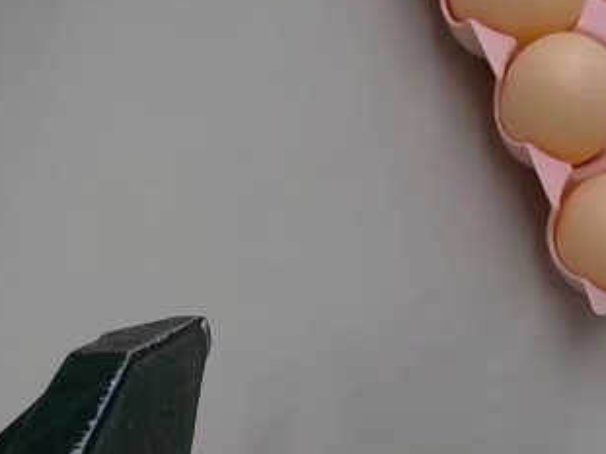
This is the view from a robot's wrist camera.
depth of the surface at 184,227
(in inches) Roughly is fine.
Roughly 9 inches
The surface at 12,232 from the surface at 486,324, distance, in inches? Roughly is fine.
Roughly 6 inches
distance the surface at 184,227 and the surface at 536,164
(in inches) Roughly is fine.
Roughly 4 inches
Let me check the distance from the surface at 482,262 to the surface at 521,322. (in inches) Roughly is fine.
Roughly 1 inch
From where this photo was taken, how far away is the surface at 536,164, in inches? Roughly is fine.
Roughly 9 inches
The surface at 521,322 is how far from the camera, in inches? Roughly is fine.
Roughly 9 inches
